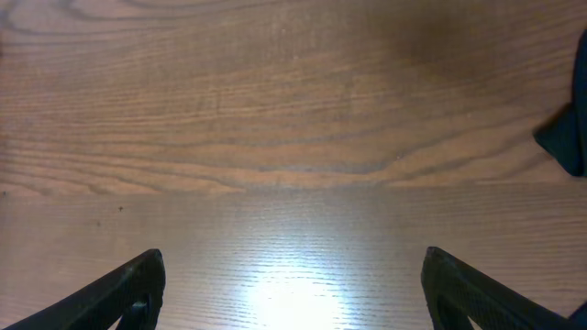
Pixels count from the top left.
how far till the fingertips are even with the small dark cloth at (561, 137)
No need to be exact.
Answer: 15 cm
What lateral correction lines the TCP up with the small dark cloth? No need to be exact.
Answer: Right by 22 cm
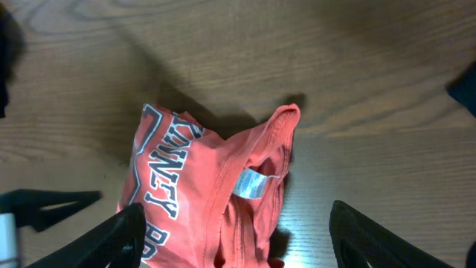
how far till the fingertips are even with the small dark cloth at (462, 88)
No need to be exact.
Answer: 16 cm
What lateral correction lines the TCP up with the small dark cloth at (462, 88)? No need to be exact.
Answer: Right by 22 cm
